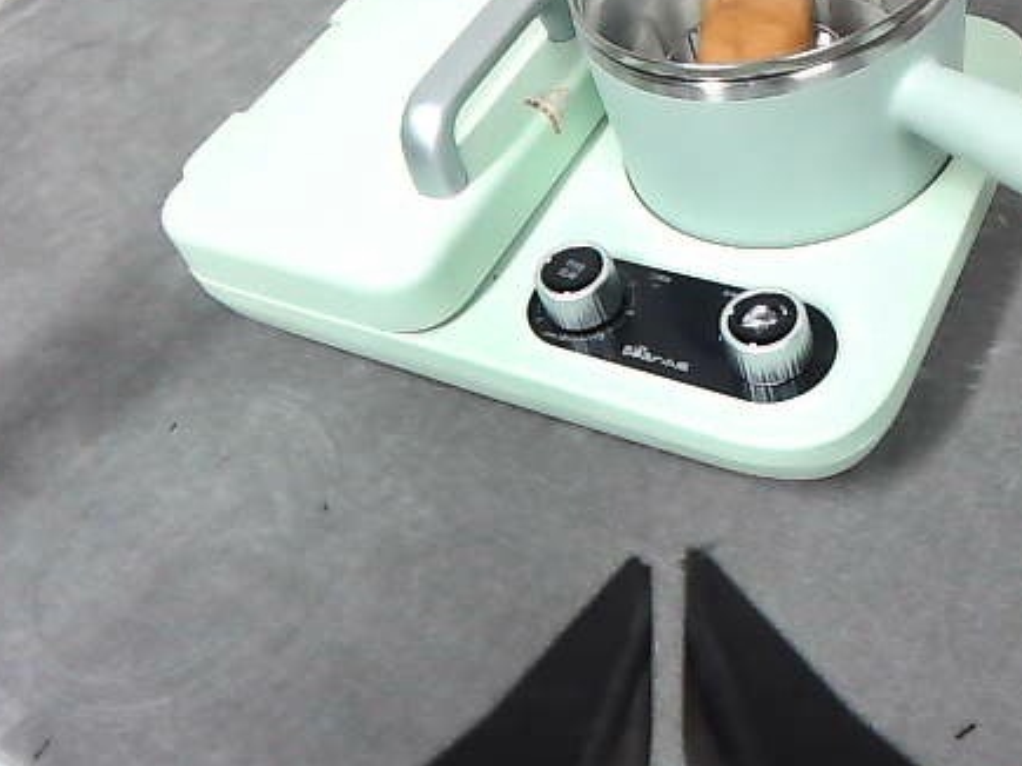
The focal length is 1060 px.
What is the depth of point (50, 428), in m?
0.547
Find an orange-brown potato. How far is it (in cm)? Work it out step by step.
Location: (755, 1)
Edge pixels: (703, 6), (811, 0)
Size in pixels = √((811 - 703)² + (6 - 0)²) = 108 px
Real size ≈ 4.2 cm
Depth = focal length × real size / size in pixels = 1060 × 4.2 / 108 = 41.2 cm
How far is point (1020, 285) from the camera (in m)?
0.468
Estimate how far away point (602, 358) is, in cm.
42.4
